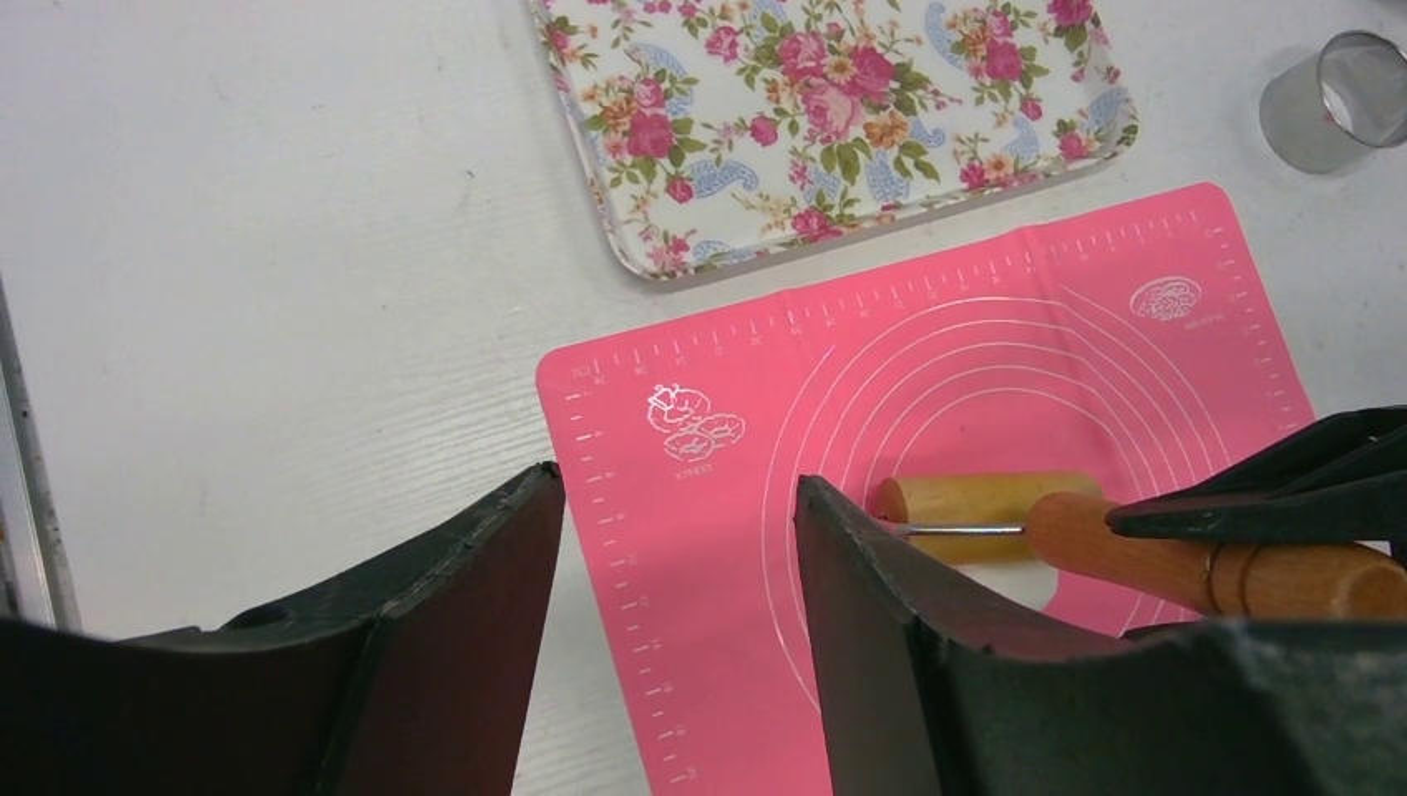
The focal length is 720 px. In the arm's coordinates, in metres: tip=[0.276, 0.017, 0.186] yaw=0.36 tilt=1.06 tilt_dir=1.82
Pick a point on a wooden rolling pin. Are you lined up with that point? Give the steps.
Wooden rolling pin: at (1268, 581)
Spot straight below the gripper: (617, 506)
Offset right in the image ≈ 0.145 m
Offset up in the image ≈ -0.020 m
Image right, in the arm's axes = (cos(yaw), sin(yaw)) = (cos(0.36), sin(0.36)) = (0.936, 0.352)
Image up, in the arm's axes = (-sin(yaw), cos(yaw)) = (-0.352, 0.936)
Move = offset right · image right + offset up · image up = 0.145 · (0.936, 0.352) + (-0.020) · (-0.352, 0.936) = (0.143, 0.032) m
Goal = tip + move = (0.276, 0.017) + (0.143, 0.032) = (0.419, 0.049) m
Distance to move = √(0.143² + 0.032²) = 0.147 m
Lined up (within 0.02 m)? 0.147 ≥ 0.02, so no
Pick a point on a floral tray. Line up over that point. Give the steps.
Floral tray: at (788, 123)
Spot straight below the gripper: (617, 506)
Offset right in the image ≈ 0.081 m
Offset up in the image ≈ 0.193 m
Image right, in the arm's axes = (cos(yaw), sin(yaw)) = (cos(0.36), sin(0.36)) = (0.936, 0.352)
Image up, in the arm's axes = (-sin(yaw), cos(yaw)) = (-0.352, 0.936)
Move = offset right · image right + offset up · image up = 0.081 · (0.936, 0.352) + 0.193 · (-0.352, 0.936) = (0.008, 0.209) m
Goal = tip + move = (0.276, 0.017) + (0.008, 0.209) = (0.284, 0.226) m
Distance to move = √(0.008² + 0.209²) = 0.209 m
Lined up before moving (within 0.02 m)? 0.209 ≥ 0.02, so no
